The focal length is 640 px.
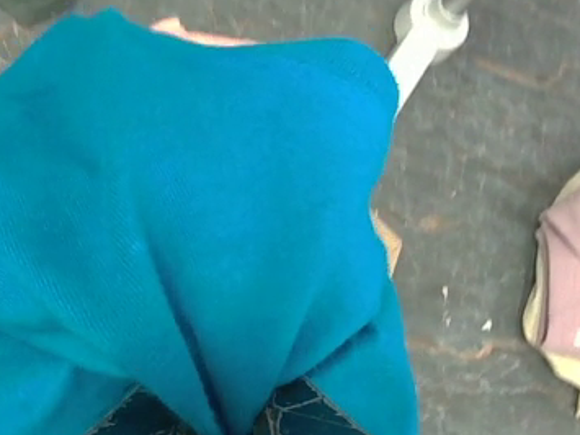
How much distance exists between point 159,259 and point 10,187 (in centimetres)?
3.2

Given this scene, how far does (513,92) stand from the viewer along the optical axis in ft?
2.00

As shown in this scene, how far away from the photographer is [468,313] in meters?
0.53

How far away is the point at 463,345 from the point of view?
20.49 inches

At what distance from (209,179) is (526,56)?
58.3 cm

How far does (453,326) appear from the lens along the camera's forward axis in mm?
522

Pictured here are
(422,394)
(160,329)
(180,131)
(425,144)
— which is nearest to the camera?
(160,329)

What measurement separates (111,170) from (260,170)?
0.03 metres

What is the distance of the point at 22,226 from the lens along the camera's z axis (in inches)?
4.27

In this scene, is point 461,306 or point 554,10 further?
point 554,10

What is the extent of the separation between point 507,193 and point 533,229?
0.04 metres

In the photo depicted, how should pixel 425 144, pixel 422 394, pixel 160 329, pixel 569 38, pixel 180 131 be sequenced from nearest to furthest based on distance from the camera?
1. pixel 160 329
2. pixel 180 131
3. pixel 422 394
4. pixel 425 144
5. pixel 569 38

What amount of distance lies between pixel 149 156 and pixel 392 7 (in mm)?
509

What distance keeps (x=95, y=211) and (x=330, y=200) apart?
0.04 meters

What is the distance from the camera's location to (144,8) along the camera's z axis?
0.49m

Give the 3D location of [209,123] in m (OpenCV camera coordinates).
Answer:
(-0.015, -0.018, 0.122)

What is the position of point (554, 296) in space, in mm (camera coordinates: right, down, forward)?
(212, 64, 525)

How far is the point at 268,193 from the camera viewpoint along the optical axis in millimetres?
117

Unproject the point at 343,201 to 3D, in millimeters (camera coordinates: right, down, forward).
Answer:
(10, -3, 121)

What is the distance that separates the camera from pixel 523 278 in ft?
1.84

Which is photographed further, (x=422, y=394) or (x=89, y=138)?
(x=422, y=394)

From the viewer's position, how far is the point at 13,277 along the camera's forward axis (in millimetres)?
106

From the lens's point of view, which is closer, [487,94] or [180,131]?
[180,131]
